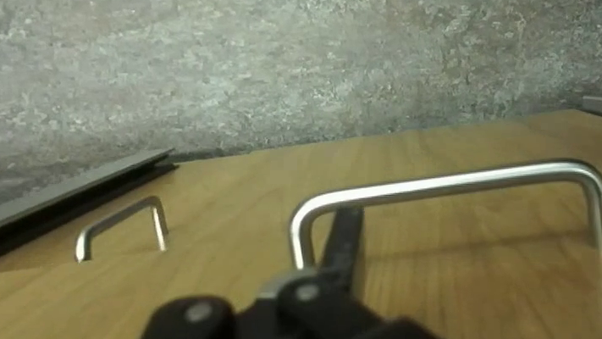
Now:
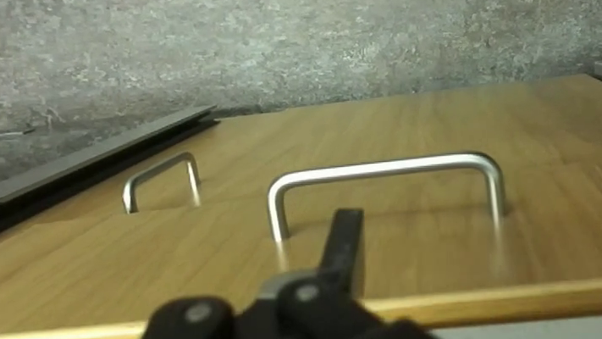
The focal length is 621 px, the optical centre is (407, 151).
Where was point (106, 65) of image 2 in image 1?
[47, 107]
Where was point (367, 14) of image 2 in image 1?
[339, 50]
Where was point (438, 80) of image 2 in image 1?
[415, 119]
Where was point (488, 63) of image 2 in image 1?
[468, 101]
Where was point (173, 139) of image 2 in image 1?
[122, 187]
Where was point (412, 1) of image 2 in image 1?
[387, 36]
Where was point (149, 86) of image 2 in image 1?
[96, 129]
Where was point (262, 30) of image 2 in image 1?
[225, 68]
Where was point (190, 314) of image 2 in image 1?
on the gripper
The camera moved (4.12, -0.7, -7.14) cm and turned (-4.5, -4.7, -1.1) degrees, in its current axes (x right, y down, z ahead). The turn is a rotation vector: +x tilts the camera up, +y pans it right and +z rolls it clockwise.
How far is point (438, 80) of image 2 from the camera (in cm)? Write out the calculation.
Same point in image 1: (415, 119)
Lens distortion: small
Without the rotation = (415, 119) rotated by (4.5, 4.7, 1.1) degrees = (467, 70)
Parallax in x = 467 - 438 = 29 px
Pixels from centre = 467 - 407 = 60 px
Depth = (focal length · move right - pixels from centre · move ahead) / parallax = (621 · 4.12 - 60 · (-7.14)) / 29 = (2558.52 - (-428.4)) / 29 = 2986.92 / 29 = 103.0 cm
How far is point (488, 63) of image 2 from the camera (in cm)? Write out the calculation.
Same point in image 1: (468, 101)
Lens distortion: small
Without the rotation = (468, 101) rotated by (4.5, 4.7, 1.1) degrees = (522, 52)
Parallax in x = 522 - 488 = 34 px
Pixels from centre = 522 - 407 = 115 px
Depth = (focal length · move right - pixels from centre · move ahead) / parallax = (621 · 4.12 - 115 · (-7.14)) / 34 = (2558.52 - (-821.1)) / 34 = 3379.62 / 34 = 99.4 cm
